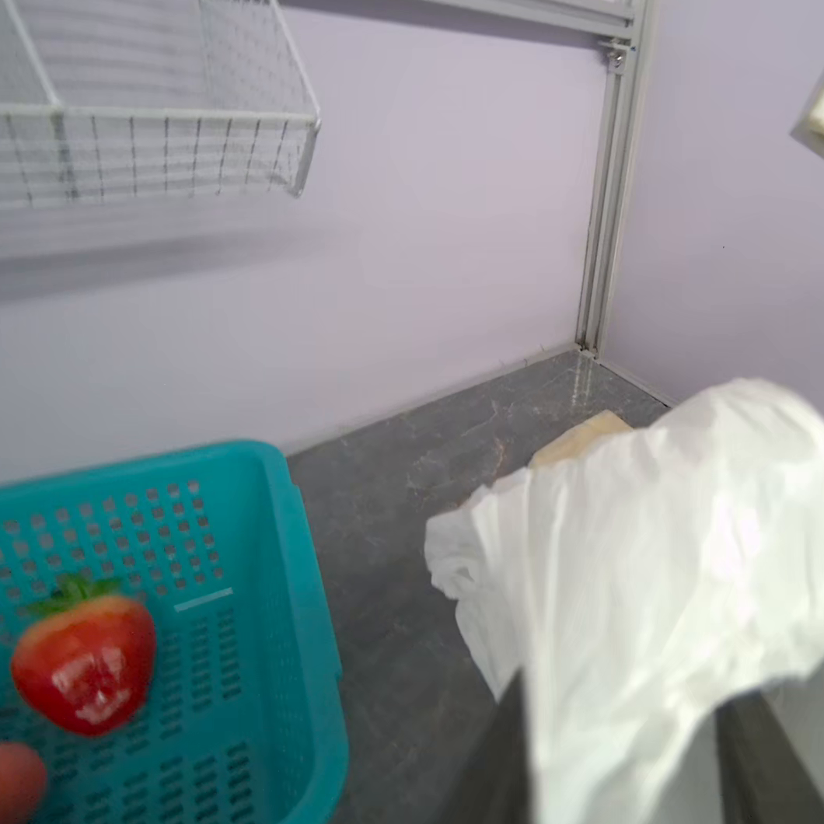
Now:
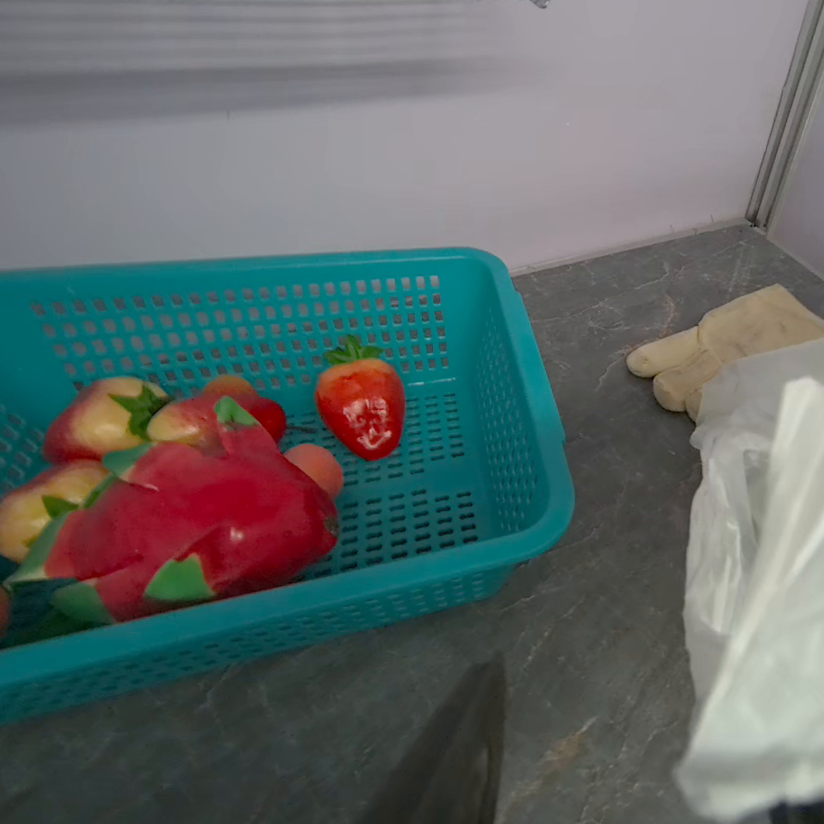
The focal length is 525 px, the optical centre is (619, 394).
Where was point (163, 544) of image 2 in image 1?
out of view
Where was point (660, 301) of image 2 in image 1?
[488, 445]
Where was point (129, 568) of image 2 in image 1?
out of view
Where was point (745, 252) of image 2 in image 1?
[575, 378]
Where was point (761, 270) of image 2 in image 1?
[591, 396]
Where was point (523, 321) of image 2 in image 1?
[299, 523]
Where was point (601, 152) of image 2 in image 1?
[410, 304]
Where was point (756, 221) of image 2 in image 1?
[586, 343]
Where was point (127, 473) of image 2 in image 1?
out of view
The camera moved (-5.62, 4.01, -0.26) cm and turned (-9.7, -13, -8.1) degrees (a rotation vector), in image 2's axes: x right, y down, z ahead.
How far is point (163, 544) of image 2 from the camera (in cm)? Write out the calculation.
Same point in image 1: out of view, so can't triangulate
Depth by eye: about 24.7 cm
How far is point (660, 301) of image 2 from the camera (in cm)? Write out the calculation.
Same point in image 1: (488, 445)
Lens distortion: small
Without the rotation = (488, 445) rotated by (9.7, 13, 8.1) degrees = (610, 345)
Parallax in x = 610 - 660 = -50 px
Pixels from centre = 610 - 619 = -9 px
Depth = (focal length * move right - pixels from centre * move ahead) / parallax = (525 * (-5.62) - (-9) * (-0.26)) / (-50) = (-2950.5 - 2.34) / (-50) = -2952.84 / (-50) = 59.1 cm
